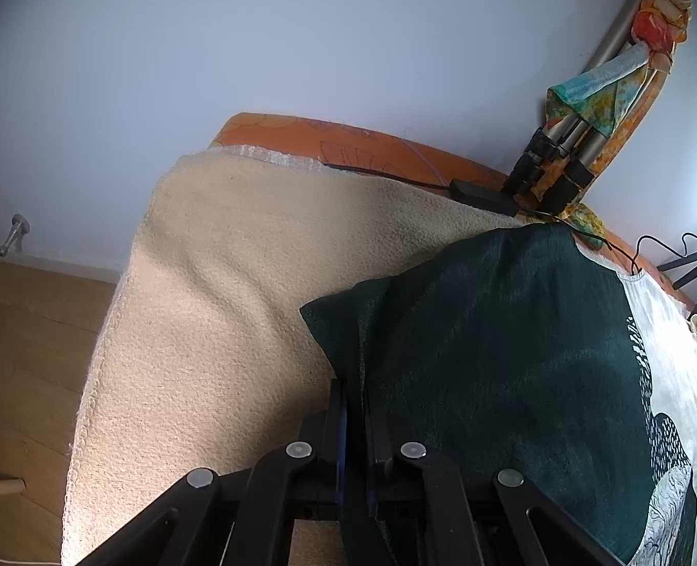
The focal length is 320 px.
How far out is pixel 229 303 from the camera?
0.14 m

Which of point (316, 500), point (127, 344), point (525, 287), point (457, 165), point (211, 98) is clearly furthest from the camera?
point (457, 165)

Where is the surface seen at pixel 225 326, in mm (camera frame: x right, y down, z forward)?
(-54, 19, 129)

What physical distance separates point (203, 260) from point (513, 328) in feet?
0.56

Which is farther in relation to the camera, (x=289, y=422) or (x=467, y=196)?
(x=467, y=196)

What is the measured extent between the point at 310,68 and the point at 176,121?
0.452 feet

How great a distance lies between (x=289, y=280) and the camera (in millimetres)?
148

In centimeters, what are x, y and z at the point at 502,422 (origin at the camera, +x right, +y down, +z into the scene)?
(7.4, 6.5, 12.5)

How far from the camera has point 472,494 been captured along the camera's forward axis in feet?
0.19

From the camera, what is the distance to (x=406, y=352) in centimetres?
13.6

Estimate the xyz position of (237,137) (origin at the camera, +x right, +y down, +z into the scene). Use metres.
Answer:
(-0.090, -0.120, 0.224)

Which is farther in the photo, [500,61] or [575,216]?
[575,216]

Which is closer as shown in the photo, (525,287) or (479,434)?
(479,434)

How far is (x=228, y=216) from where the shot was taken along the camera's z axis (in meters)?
0.16

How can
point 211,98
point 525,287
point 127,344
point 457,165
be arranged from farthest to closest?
point 457,165
point 211,98
point 525,287
point 127,344

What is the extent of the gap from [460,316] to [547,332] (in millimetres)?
68

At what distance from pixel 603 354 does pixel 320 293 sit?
208 mm

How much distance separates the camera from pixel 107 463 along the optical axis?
84 millimetres

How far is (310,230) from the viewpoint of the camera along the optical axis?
16.9cm

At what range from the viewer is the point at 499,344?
150 mm

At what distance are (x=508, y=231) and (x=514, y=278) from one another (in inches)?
1.81

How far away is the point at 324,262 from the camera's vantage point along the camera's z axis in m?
0.16

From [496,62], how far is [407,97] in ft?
0.28
